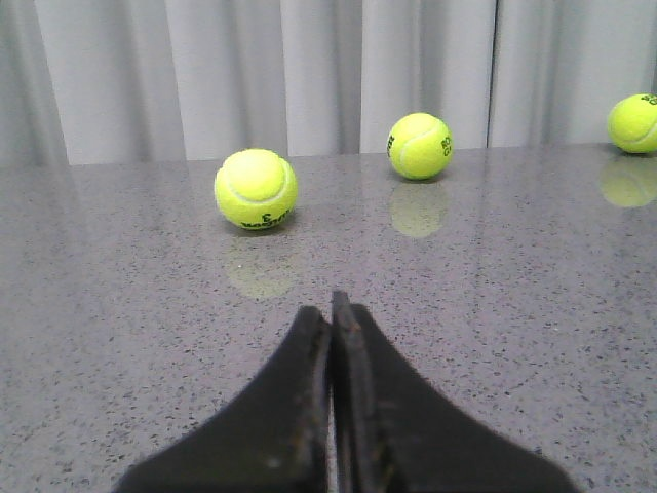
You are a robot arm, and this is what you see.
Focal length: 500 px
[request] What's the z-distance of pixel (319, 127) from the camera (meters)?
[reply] ~0.650 m
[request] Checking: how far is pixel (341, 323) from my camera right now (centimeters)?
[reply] ~10.8 cm
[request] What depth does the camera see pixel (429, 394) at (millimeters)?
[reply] ~78 mm
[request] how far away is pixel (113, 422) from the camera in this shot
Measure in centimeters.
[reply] ~22.7 cm
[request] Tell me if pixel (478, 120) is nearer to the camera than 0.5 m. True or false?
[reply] false
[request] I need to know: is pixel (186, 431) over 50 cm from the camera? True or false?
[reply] false
